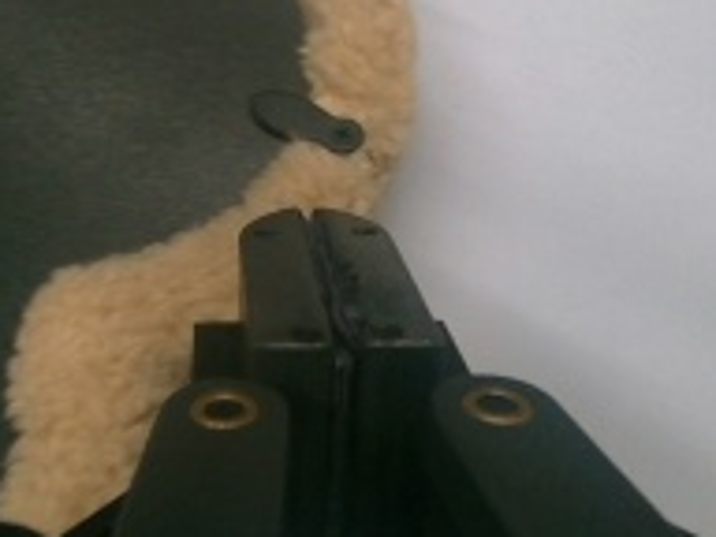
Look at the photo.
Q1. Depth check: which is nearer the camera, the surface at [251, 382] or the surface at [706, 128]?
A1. the surface at [251, 382]

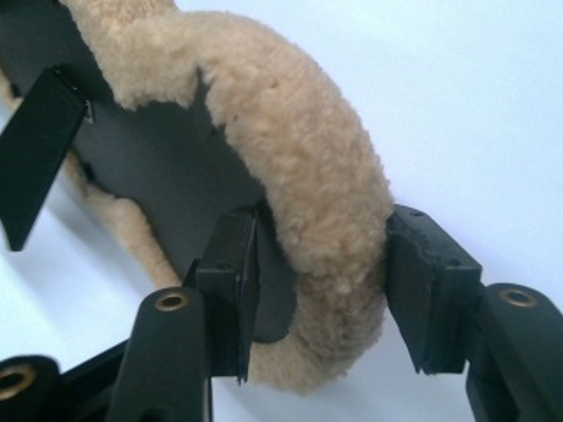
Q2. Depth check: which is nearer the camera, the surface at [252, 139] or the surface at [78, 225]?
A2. the surface at [252, 139]

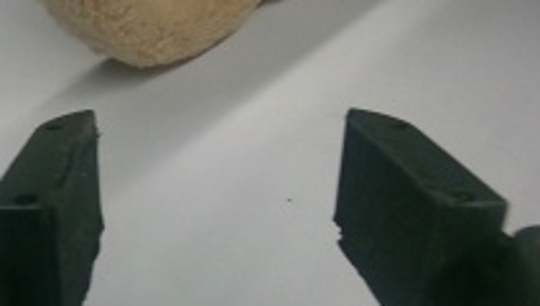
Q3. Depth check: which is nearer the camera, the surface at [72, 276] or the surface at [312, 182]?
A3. the surface at [72, 276]

